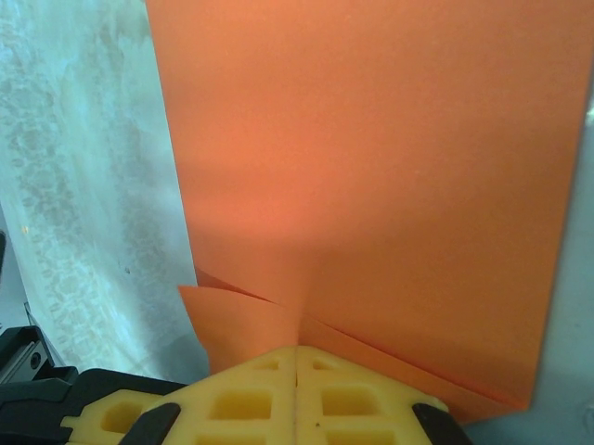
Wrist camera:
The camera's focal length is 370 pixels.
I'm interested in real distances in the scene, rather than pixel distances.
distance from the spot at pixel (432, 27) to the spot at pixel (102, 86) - 14 centimeters
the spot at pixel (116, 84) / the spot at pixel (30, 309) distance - 52 centimeters
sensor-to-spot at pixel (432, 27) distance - 5 centimeters
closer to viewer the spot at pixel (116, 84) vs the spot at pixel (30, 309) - the spot at pixel (116, 84)
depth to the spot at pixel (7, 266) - 52 centimeters
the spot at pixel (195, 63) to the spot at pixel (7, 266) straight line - 59 centimeters
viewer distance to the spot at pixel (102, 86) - 14 centimeters
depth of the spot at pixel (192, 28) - 9 centimeters
